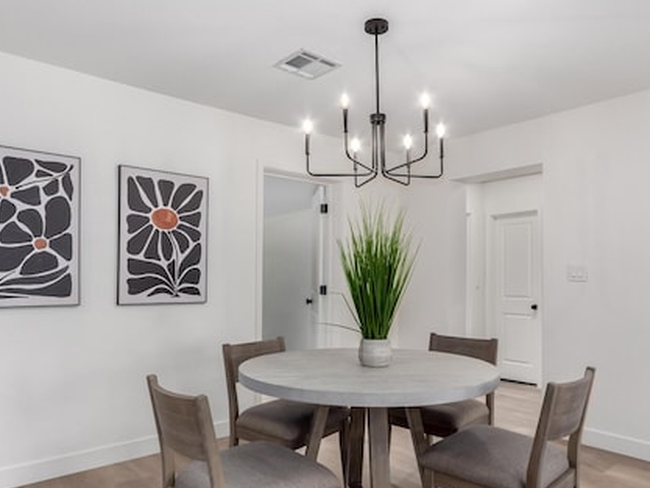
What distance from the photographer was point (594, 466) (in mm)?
2936

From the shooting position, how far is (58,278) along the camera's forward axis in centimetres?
285

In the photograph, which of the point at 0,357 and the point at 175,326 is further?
the point at 175,326

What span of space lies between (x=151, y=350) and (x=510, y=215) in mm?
3878

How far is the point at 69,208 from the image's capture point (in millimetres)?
2911

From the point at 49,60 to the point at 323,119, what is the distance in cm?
180

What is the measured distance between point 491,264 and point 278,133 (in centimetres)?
292

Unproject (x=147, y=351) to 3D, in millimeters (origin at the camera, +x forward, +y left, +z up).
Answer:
(3202, 1132, -691)

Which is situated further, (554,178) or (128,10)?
(554,178)

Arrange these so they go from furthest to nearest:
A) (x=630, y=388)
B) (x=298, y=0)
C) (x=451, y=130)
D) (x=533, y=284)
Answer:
(x=533, y=284) > (x=451, y=130) > (x=630, y=388) > (x=298, y=0)

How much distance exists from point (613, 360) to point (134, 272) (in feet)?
10.4

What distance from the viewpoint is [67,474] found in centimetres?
284

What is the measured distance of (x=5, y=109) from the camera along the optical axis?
9.05 ft

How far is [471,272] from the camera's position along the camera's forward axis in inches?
206

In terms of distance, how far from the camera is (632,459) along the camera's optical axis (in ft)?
10.1

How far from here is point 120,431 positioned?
3.08 metres

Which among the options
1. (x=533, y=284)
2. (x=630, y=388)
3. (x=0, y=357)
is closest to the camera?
(x=0, y=357)

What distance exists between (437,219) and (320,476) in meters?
3.20

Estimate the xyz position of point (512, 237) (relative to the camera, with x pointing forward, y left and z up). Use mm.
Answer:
(5304, -2001, 60)

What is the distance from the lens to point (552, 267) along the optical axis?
367 cm

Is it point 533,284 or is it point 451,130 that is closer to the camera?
point 451,130

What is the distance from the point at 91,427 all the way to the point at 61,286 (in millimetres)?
863

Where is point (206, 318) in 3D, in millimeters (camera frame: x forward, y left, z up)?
(3471, 817, -523)
